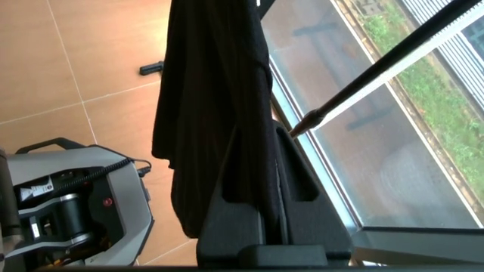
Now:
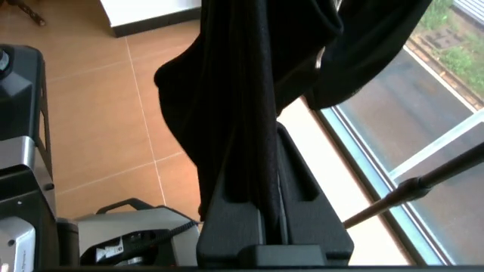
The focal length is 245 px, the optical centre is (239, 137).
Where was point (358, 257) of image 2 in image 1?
hidden
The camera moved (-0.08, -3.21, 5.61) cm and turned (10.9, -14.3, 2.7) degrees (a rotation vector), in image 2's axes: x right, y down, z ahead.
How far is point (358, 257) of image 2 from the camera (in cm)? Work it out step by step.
Same point in image 1: hidden, so can't triangulate
Depth by eye: about 108.2 cm
